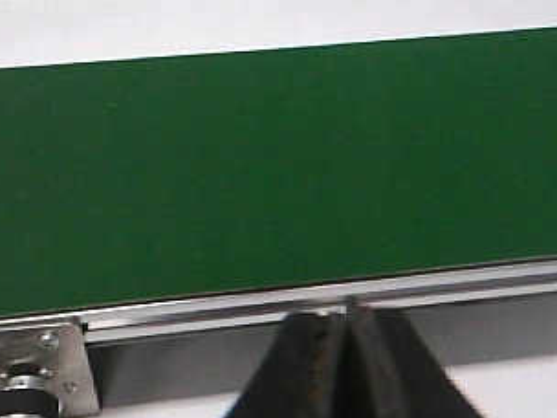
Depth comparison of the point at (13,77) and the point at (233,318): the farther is the point at (13,77).
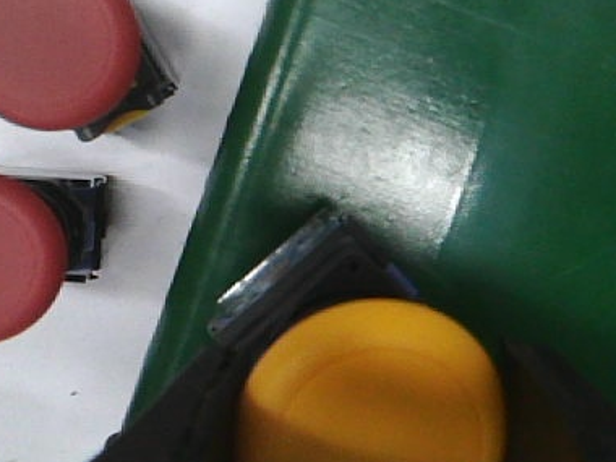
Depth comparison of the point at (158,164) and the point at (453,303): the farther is the point at (158,164).
